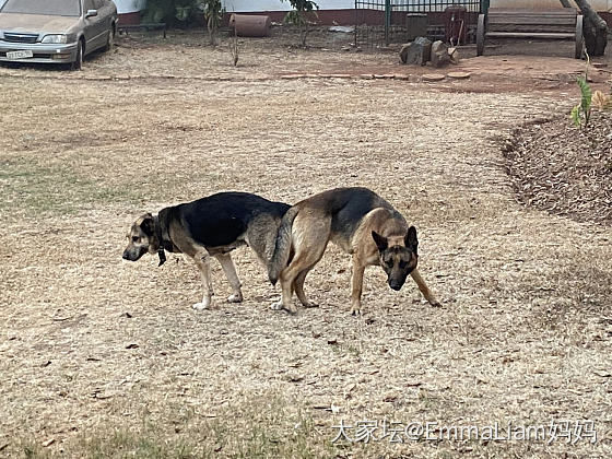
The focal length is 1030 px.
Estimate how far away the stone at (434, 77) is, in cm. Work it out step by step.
Edge pixels: (421, 77), (445, 77)
Physical span ≈ 40.4 cm
Span in the image = 445 − 421 = 24 px
Depth = focal length × physical span ÷ span in the image = 1030 × 40.4 ÷ 24 = 1733.8 cm
